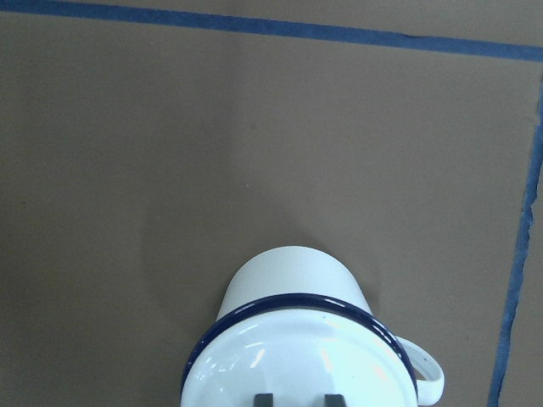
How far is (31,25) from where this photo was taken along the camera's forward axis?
267 millimetres

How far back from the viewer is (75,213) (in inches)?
11.08

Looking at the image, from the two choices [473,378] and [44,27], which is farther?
[473,378]

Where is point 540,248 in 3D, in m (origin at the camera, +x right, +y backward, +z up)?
(0.192, -0.281, -0.031)

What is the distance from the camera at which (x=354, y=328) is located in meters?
0.17

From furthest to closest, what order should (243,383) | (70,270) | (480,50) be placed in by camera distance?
(70,270)
(480,50)
(243,383)

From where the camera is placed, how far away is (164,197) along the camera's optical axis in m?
0.28

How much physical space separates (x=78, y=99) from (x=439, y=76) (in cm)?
24.9

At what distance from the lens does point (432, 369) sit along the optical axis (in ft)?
0.83

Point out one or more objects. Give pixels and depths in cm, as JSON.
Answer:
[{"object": "lid", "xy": [297, 356], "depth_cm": 16.6}]

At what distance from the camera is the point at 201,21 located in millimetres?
266

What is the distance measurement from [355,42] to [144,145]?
0.16 meters

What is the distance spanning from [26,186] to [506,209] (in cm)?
34.1

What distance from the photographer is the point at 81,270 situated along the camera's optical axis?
0.939 feet

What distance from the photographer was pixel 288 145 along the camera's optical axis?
0.27 m

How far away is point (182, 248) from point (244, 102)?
0.11m

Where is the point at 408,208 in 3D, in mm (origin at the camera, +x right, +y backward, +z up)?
(97, -279, -2)
